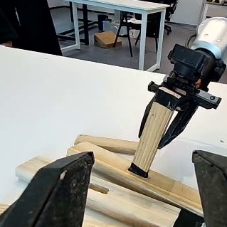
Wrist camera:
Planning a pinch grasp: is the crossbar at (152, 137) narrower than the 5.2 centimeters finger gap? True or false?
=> True
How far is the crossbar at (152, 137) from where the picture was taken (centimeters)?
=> Maybe 26 centimeters.
